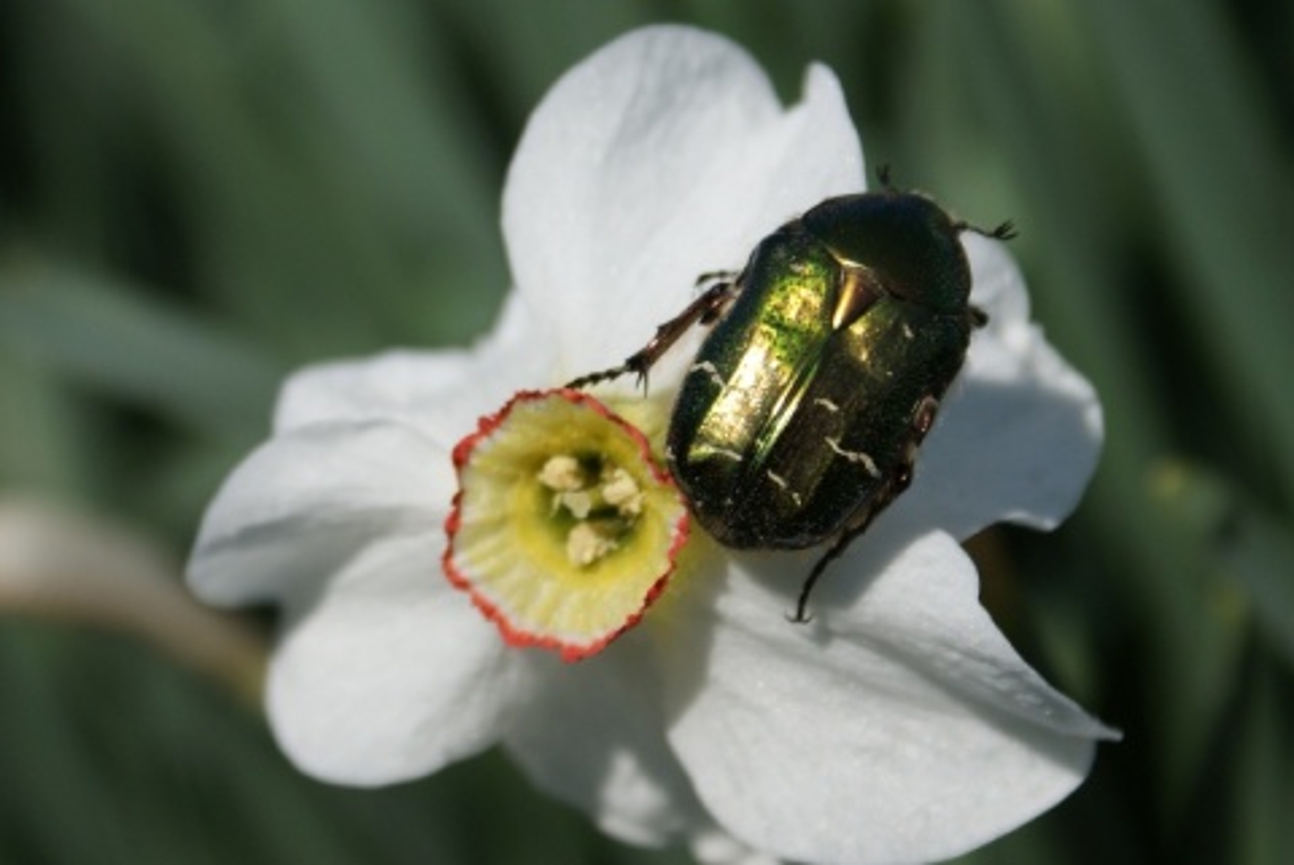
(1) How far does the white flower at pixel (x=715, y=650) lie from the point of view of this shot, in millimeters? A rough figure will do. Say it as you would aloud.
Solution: One hundred forty-three millimetres.
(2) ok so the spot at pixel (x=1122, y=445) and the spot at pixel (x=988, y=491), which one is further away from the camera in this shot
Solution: The spot at pixel (x=1122, y=445).
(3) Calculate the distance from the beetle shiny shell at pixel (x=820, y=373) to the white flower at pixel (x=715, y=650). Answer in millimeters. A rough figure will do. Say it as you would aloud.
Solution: Eighteen millimetres.
